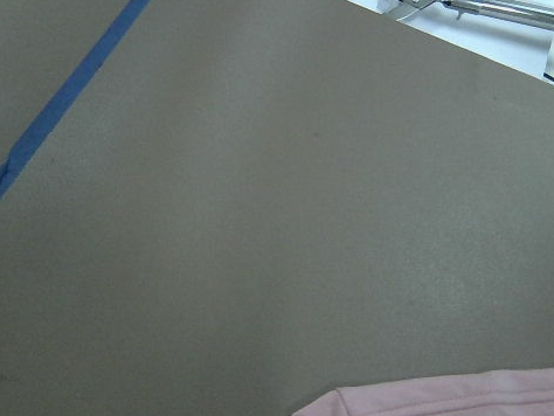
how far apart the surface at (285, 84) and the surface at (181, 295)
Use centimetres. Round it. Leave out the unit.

14

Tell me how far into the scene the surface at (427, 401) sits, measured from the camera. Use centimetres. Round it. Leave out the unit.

23

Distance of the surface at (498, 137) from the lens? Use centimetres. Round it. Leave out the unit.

32

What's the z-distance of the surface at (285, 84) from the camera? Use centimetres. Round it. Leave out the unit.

30

